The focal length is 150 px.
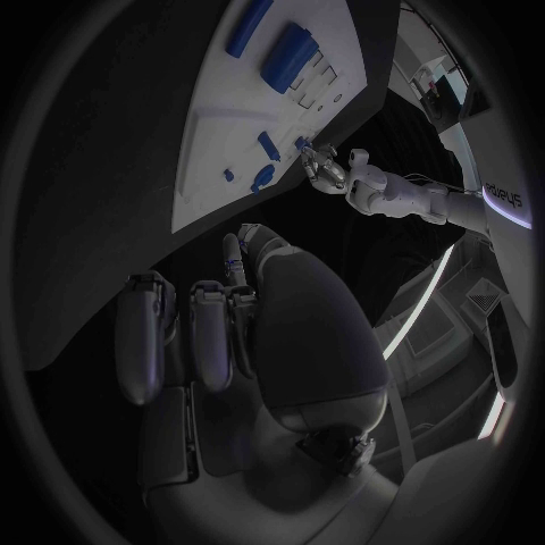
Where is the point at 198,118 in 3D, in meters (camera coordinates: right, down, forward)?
(-0.071, -0.124, 0.115)

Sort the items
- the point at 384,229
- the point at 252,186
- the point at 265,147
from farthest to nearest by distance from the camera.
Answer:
the point at 384,229 > the point at 252,186 > the point at 265,147

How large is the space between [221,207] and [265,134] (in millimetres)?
213

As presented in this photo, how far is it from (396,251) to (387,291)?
27.0 centimetres

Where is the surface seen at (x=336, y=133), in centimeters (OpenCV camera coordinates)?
(24.3, -39.8, 43.1)

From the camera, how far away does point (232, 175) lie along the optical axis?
22.0cm

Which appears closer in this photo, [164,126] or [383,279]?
[164,126]

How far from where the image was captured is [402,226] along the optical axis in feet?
2.81

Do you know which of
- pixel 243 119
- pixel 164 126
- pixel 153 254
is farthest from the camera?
pixel 153 254

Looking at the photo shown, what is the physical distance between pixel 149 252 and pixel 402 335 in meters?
2.03

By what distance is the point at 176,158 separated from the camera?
0.505ft

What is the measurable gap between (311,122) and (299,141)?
0.05 metres

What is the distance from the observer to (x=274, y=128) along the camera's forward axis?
203 mm

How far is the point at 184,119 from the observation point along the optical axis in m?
0.12

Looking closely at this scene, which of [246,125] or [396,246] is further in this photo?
[396,246]

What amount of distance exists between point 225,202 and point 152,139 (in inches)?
9.90

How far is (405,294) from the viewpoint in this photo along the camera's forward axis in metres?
2.12

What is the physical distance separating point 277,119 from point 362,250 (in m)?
0.92

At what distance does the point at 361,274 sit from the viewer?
93.7cm

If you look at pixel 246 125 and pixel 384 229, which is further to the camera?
pixel 384 229

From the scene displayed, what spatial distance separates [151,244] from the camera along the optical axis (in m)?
0.25

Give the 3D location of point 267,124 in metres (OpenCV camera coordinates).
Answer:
(-0.002, -0.174, 0.185)

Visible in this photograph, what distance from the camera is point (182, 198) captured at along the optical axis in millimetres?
213
